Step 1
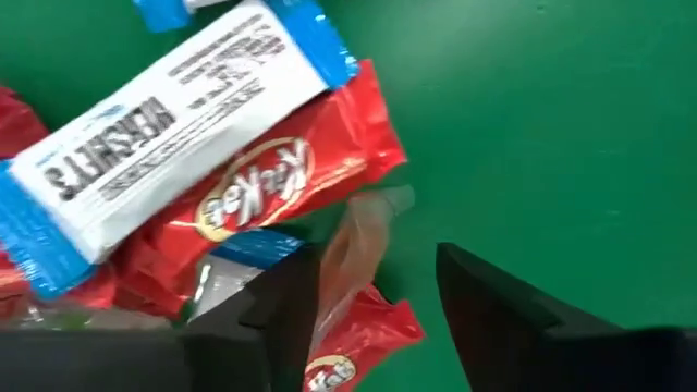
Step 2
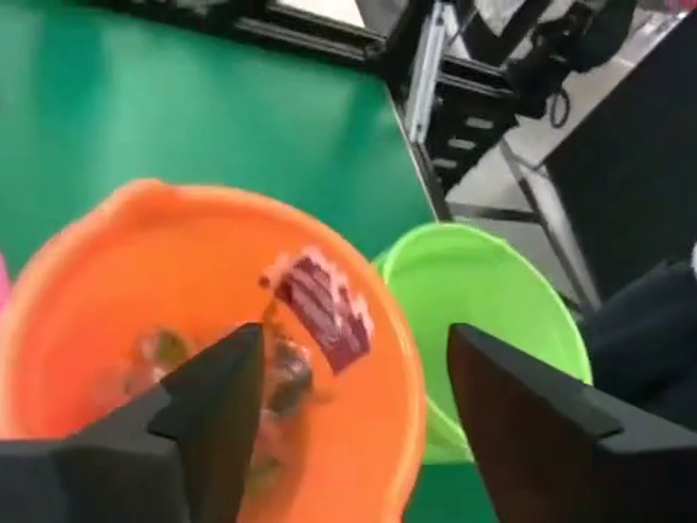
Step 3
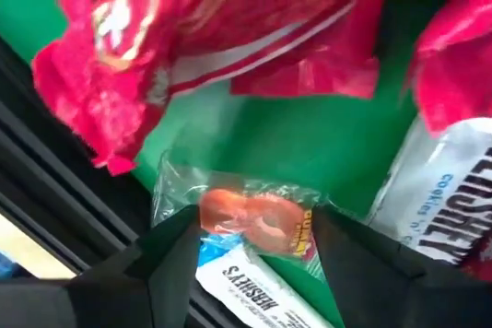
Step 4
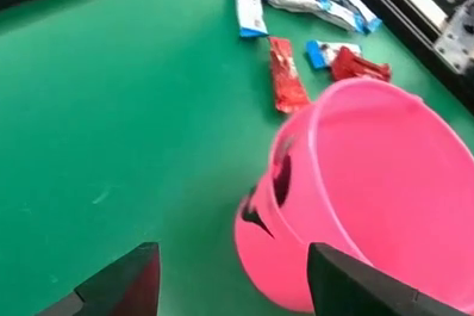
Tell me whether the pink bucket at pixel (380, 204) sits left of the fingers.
no
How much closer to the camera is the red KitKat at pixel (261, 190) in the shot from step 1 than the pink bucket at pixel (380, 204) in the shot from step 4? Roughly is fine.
21 cm
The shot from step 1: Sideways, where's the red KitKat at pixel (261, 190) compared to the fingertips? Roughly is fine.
left: 3 cm
